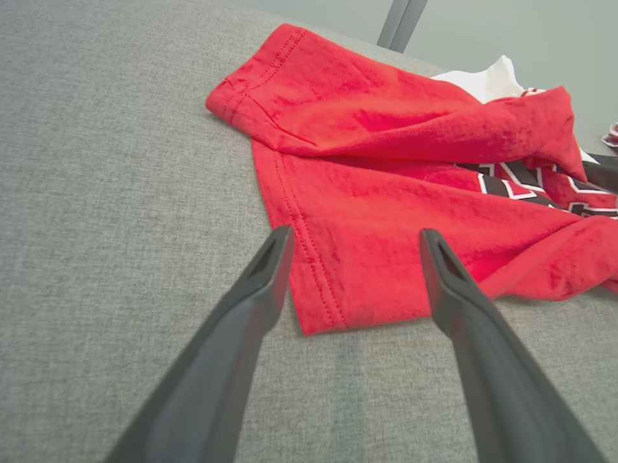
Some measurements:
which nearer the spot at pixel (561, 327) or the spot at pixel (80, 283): the spot at pixel (80, 283)
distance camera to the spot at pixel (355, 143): 0.173 meters
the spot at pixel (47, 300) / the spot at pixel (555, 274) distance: 0.239 meters
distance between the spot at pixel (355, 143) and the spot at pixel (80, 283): 0.138 meters
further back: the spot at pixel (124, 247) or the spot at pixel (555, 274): the spot at pixel (555, 274)
